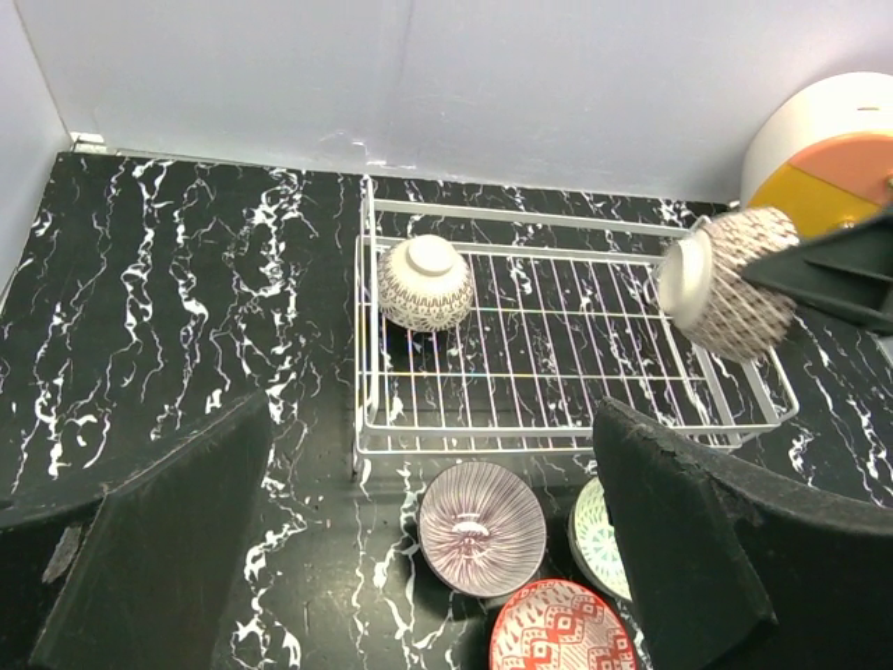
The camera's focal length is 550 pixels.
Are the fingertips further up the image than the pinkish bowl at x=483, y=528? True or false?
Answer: true
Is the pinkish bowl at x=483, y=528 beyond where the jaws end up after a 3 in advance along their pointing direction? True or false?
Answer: true
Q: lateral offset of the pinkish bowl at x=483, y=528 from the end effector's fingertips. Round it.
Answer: right 2 in
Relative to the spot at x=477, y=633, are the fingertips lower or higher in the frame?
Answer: higher
